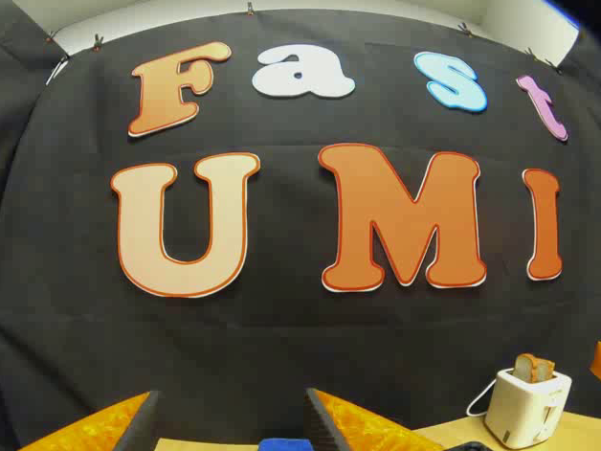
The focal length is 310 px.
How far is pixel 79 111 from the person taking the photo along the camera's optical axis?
1.858 feet

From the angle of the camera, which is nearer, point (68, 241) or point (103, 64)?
point (68, 241)

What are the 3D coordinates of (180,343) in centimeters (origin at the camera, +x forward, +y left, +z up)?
(51.2, 22.4, -25.6)

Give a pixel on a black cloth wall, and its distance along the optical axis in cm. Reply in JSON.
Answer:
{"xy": [284, 337], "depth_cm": 54.2}

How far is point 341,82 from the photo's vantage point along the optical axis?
64.7cm

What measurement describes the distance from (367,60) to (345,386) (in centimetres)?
85.2

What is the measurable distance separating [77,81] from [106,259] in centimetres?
57.8

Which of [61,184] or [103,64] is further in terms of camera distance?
[103,64]

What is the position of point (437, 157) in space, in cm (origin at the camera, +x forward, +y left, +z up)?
(60.8, -30.4, 17.3)

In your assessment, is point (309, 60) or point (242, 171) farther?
point (309, 60)

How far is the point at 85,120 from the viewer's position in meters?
0.568

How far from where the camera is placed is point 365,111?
2.076 feet

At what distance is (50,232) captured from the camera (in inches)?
19.51

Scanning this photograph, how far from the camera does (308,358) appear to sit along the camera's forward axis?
53.9cm

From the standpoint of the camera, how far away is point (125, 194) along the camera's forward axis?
0.551m

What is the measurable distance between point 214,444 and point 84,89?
1.038m

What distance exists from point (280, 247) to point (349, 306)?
7.20 inches

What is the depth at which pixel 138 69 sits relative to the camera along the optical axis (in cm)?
61.1
